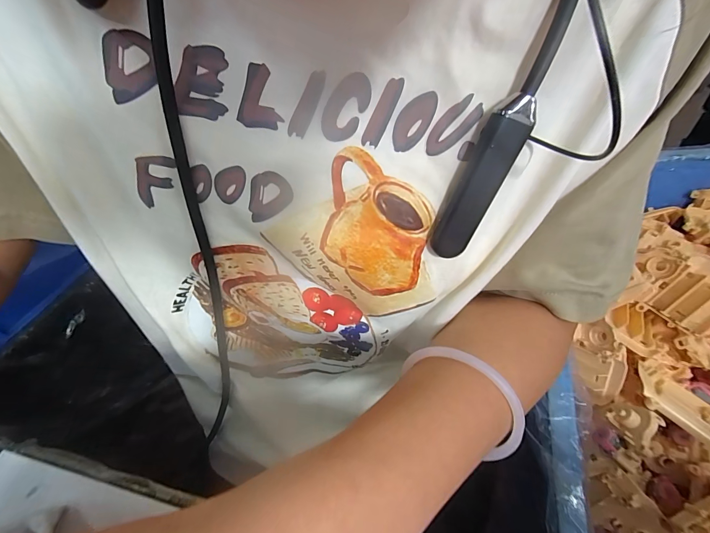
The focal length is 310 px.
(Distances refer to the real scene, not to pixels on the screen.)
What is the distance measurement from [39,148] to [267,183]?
0.109m

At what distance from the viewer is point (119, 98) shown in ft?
0.423

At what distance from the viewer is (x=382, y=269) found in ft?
0.532

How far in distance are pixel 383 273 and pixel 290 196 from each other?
6.2 cm

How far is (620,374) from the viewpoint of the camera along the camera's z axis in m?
0.307

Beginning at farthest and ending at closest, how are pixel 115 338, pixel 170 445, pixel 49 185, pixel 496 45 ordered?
pixel 170 445 → pixel 115 338 → pixel 49 185 → pixel 496 45

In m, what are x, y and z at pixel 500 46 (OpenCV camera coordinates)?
(0.057, -0.086, 0.120)

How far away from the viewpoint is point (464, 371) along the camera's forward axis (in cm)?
14.5

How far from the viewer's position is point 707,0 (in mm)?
115

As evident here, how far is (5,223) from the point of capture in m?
0.167

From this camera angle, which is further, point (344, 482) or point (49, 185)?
point (49, 185)

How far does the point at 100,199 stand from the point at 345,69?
5.52 inches

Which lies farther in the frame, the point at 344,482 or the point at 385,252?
the point at 385,252

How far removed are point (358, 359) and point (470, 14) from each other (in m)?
0.209

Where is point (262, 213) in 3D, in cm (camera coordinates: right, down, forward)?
(-4.6, -2.6, 15.1)

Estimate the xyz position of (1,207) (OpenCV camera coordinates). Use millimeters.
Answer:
(-187, -31, 163)

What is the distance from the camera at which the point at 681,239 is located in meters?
0.399

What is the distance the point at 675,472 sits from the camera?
0.304m

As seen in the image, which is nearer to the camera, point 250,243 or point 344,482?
point 344,482

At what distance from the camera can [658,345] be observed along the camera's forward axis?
0.325m

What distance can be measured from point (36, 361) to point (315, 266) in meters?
0.383

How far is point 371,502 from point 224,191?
0.448ft

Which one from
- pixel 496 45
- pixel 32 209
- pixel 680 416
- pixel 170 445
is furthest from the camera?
pixel 170 445
